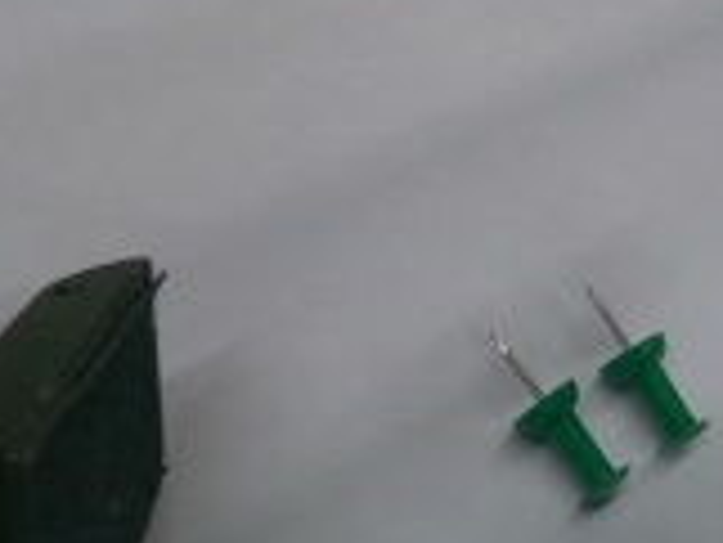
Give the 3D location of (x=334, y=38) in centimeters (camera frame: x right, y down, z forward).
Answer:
(-0.4, -3.5, 14.7)

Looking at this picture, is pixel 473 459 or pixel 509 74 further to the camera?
pixel 509 74

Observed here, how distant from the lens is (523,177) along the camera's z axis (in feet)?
0.456

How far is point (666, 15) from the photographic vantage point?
6.33 inches

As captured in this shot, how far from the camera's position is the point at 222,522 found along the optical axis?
107mm

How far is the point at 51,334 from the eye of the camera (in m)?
0.081

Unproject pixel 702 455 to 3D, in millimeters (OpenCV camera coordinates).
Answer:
(42, 23, 121)

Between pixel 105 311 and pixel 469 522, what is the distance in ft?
0.167

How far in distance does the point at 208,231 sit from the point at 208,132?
1.6 cm

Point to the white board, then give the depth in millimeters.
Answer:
(352, 2), 151 millimeters

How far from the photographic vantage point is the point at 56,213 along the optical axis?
0.124 metres

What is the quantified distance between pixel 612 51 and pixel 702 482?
0.071 meters

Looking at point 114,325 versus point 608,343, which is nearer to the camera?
point 114,325

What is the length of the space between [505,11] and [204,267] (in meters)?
0.067

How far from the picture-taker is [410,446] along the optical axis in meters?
0.115

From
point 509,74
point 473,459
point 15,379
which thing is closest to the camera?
point 15,379

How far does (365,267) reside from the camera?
0.127 m

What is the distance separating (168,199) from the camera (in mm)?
128
